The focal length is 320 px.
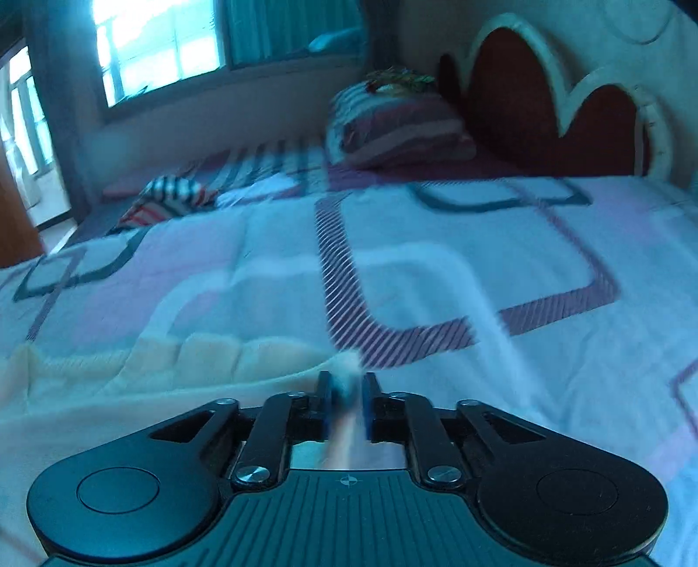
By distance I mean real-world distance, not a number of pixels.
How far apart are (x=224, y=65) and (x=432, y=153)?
4.184 feet

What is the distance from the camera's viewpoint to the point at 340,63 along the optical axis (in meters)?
1.410

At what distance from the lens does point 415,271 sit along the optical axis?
0.789 feet

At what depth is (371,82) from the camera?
1.177 metres

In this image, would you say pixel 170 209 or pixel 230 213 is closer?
pixel 230 213

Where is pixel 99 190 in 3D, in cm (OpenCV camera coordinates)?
(-156.2, -69.6, 150.5)

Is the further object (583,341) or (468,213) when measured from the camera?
(468,213)

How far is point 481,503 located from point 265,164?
1438 millimetres

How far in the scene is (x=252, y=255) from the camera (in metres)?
0.272

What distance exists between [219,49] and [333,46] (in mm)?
688

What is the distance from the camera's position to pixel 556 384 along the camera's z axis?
15.6 cm

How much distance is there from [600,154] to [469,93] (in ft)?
2.633

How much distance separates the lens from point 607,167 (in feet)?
1.971

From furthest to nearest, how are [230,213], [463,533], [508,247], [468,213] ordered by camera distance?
[230,213] → [468,213] → [508,247] → [463,533]

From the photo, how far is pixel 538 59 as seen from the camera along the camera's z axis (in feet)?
2.285

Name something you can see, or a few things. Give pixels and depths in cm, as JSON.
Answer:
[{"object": "sweater", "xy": [131, 375], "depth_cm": 17.4}]

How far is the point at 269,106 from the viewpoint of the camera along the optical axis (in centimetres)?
149.6

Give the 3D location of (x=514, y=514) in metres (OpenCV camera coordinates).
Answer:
(0.028, 0.036, 0.041)
